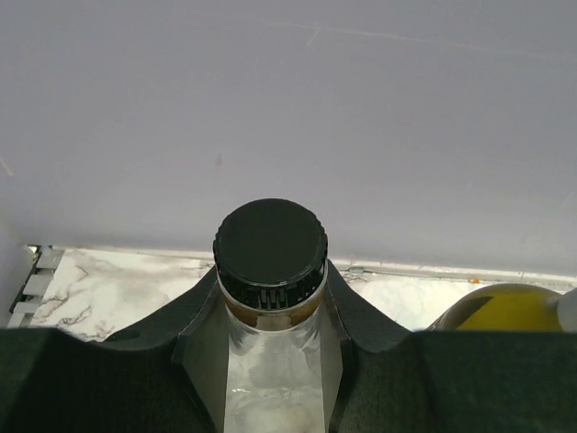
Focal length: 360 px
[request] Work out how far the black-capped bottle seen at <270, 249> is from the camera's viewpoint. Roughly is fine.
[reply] 95 millimeters
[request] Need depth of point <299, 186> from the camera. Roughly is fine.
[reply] 313 millimeters
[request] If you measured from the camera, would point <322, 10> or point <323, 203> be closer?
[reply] point <322, 10>
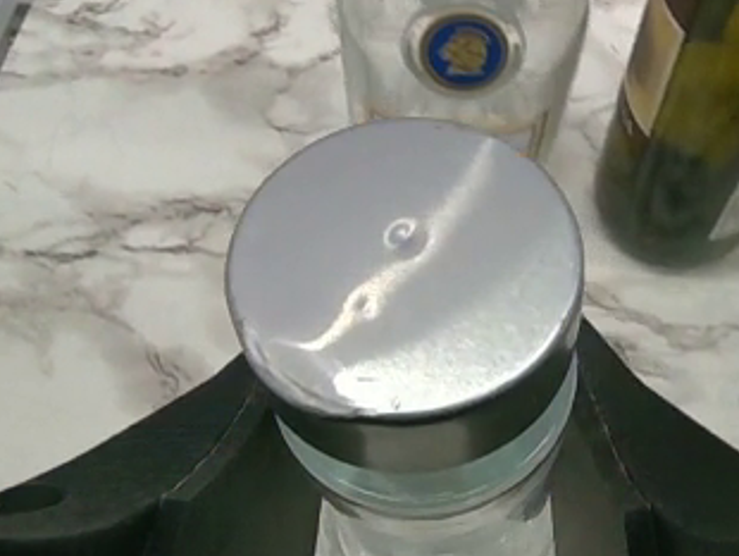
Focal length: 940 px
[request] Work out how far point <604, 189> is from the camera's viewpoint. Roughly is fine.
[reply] 395 millimeters
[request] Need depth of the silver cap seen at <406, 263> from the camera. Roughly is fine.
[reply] 84 millimeters
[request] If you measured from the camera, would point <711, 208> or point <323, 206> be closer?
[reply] point <323, 206>
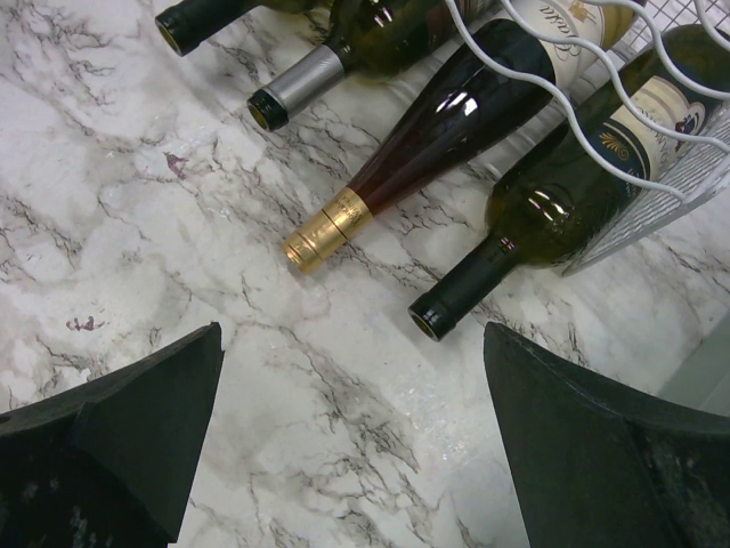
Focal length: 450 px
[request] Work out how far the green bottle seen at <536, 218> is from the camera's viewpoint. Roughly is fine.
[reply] 281 millimeters
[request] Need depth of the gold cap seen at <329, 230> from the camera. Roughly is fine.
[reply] 300 millimeters
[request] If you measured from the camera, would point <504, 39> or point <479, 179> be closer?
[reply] point <504, 39>
